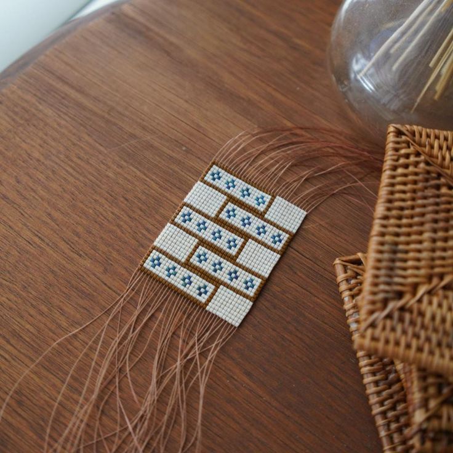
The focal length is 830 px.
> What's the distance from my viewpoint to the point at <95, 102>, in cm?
48.5cm
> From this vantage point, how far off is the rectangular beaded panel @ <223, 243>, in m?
0.455m
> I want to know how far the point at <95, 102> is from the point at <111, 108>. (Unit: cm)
1.0cm
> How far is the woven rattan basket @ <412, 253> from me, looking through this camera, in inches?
14.9in
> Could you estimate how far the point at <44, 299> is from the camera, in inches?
17.0in
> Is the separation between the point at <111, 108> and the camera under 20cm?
no
